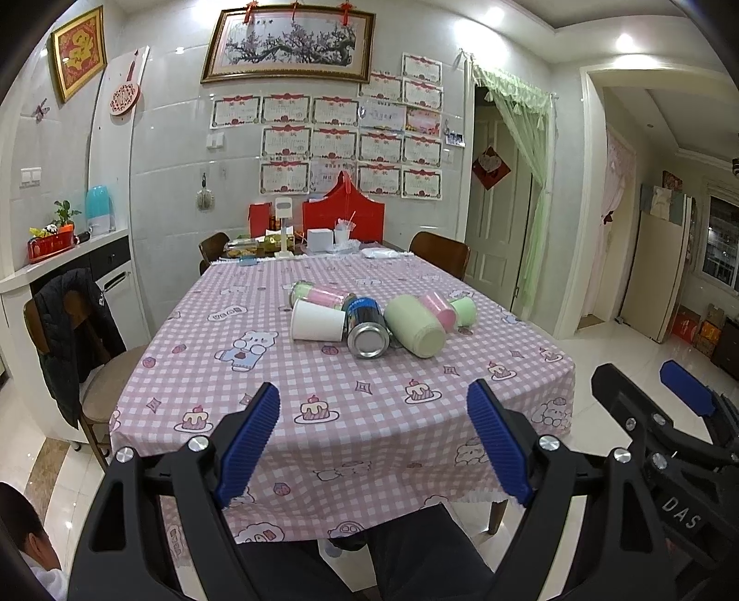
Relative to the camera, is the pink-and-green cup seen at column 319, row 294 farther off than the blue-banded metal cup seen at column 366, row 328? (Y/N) Y.
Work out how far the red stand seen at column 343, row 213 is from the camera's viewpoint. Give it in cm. 135.0 centimetres.
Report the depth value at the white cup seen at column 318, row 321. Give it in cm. 46.5 centimetres.
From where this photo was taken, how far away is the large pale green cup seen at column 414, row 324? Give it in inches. 17.7 inches.
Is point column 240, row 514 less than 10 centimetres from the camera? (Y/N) N.
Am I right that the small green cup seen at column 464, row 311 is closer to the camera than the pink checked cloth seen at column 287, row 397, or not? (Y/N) N.
